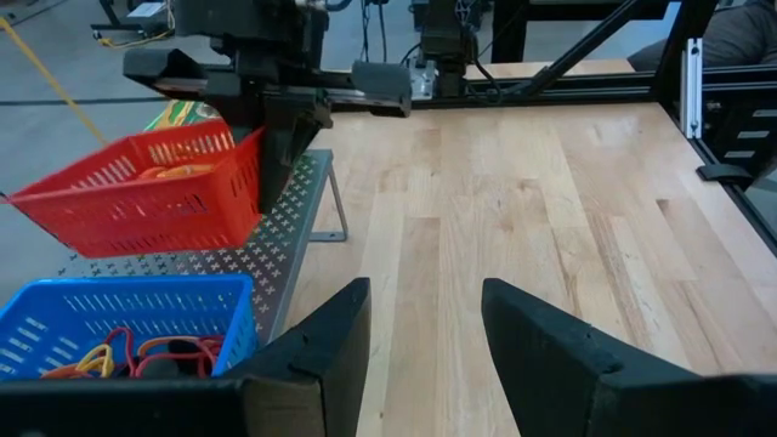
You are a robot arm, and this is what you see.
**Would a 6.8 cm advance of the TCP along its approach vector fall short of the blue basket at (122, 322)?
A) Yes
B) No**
A)

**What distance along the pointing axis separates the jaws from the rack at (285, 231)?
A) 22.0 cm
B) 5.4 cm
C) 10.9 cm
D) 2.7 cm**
A)

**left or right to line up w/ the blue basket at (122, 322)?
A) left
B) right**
A)

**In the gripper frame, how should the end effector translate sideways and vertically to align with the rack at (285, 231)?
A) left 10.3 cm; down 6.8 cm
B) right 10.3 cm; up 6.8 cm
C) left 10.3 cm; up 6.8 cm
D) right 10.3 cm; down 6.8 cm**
A)

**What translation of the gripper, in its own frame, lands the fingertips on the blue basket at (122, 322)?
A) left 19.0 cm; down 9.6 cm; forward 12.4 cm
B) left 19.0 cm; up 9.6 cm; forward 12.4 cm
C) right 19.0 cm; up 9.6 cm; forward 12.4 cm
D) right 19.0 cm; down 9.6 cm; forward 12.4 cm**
A)

